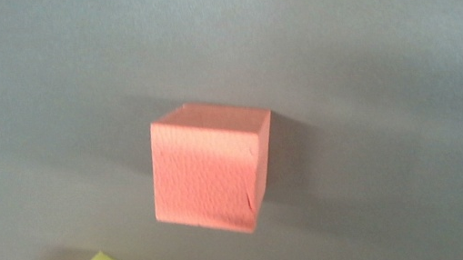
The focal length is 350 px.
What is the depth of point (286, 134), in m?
0.244
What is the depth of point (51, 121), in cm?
26.7
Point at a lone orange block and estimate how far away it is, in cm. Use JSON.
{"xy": [209, 166], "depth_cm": 19.4}
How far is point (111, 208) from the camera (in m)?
0.286
